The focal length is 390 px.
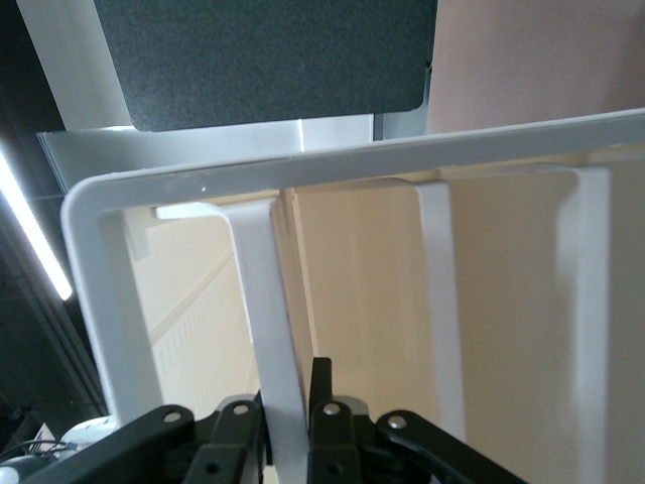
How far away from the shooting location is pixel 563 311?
0.184 metres

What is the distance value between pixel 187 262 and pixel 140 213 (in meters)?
0.087

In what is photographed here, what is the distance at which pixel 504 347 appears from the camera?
0.214 meters

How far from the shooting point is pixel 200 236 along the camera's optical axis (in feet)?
0.871

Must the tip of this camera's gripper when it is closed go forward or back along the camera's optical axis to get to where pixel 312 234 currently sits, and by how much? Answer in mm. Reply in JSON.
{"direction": "forward", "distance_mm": 27}

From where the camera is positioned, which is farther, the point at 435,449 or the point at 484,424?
the point at 484,424

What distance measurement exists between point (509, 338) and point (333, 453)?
156 mm

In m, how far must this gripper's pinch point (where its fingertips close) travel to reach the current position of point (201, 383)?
0.114

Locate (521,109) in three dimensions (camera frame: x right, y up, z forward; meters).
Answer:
(0.182, 0.127, 0.359)

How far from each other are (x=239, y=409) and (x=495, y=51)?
1.376ft

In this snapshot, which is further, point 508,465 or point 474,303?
point 508,465

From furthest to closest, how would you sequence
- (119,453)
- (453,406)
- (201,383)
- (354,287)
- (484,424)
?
(201,383) → (484,424) → (354,287) → (453,406) → (119,453)

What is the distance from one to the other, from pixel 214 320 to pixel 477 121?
1.186 feet

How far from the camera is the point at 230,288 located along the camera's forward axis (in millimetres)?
333

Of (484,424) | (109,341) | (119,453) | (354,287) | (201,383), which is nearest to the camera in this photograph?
(119,453)

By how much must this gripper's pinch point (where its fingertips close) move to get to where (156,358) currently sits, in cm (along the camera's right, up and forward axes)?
(-6.5, 1.2, 1.0)

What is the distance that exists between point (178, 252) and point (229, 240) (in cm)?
8.9

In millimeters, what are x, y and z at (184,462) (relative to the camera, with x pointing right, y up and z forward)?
(-38, -59, 106)

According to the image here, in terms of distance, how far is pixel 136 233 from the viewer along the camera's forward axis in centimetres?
16.3

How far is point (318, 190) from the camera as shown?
15.3 centimetres

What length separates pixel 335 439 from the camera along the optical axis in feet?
0.327

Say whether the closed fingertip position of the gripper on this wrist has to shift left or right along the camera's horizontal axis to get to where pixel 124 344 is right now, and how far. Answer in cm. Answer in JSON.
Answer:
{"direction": "left", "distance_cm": 6.7}

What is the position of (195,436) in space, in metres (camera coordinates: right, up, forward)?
(-0.036, -0.053, 0.108)

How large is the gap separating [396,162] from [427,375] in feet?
0.335

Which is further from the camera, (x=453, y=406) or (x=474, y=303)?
(x=474, y=303)

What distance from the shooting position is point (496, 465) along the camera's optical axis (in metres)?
0.094

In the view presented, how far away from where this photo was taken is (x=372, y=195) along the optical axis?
0.174 meters
